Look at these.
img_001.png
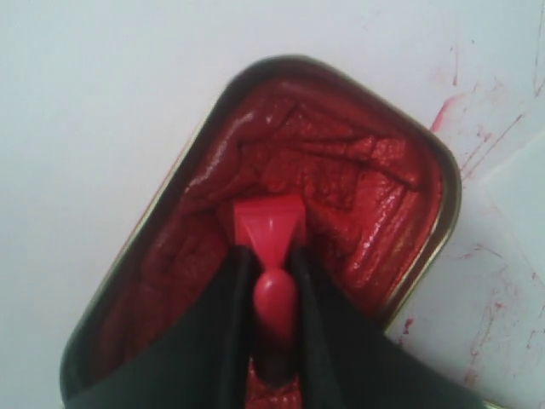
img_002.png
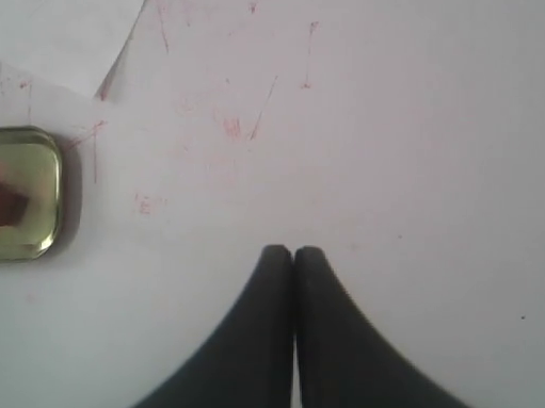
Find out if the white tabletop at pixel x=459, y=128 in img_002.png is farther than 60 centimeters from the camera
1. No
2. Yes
1. No
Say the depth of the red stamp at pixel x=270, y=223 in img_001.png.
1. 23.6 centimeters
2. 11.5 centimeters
2. 11.5 centimeters
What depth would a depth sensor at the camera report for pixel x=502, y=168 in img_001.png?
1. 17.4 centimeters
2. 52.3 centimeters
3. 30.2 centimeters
1. 17.4 centimeters
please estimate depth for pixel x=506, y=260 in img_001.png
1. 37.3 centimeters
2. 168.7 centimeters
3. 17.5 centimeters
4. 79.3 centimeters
3. 17.5 centimeters
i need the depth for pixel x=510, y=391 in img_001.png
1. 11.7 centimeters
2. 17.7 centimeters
2. 17.7 centimeters
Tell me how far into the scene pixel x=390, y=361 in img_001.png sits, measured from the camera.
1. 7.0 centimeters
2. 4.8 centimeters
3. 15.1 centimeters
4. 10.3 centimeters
1. 7.0 centimeters
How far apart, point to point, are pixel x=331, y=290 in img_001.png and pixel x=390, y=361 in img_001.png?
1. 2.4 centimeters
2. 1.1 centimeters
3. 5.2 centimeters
1. 2.4 centimeters
